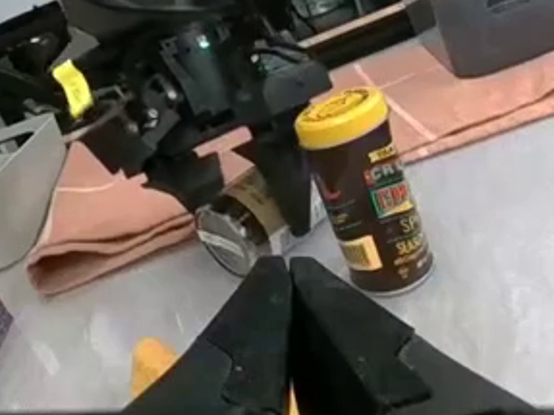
- Give me the range from the camera to the yellow-capped jar.
A) 0.332 m
B) 0.072 m
C) 0.155 m
- A) 0.332 m
- If you measured the yellow-capped jar with a tape, what would you get along its longest side?
A) 0.118 m
B) 0.031 m
C) 0.060 m
D) 0.016 m
- A) 0.118 m
- How broad is the yellow-capped jar?
A) 0.026 m
B) 0.046 m
- B) 0.046 m
